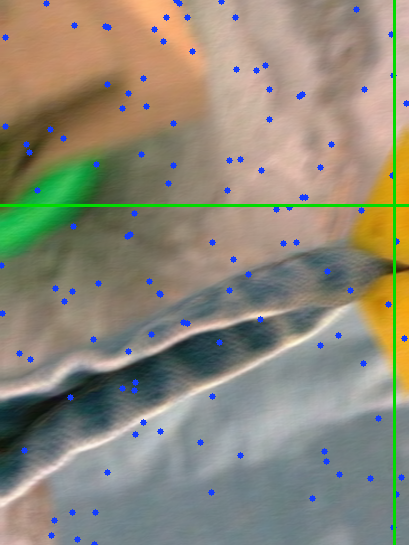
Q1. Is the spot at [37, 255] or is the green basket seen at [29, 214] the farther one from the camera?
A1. That would be the spot at [37, 255].

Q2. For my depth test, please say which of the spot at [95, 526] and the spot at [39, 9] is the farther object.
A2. That's the spot at [95, 526].

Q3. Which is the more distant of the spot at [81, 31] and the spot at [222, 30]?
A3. The spot at [222, 30] is the more distant one.

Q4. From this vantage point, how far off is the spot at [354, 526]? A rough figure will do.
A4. Roughly 226 mm.

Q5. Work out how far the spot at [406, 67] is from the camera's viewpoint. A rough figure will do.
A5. Looks like 251 mm.

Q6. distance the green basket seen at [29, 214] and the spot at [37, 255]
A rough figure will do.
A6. My estimate is 106 mm.

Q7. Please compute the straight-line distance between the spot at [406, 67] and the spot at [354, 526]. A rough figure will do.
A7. Best guess: 258 mm.

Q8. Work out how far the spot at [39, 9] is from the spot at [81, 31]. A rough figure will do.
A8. It's about 14 mm.

